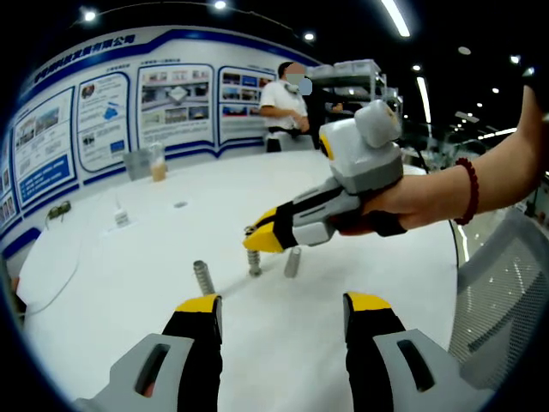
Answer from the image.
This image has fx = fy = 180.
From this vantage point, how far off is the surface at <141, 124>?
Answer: 138.5 cm
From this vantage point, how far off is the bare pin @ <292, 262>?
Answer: 24.5 cm
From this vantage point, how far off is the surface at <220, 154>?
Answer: 223.2 cm
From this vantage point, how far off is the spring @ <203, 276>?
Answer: 17.0 cm
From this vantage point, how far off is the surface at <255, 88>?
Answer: 215.5 cm
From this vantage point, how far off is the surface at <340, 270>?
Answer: 23.6 cm
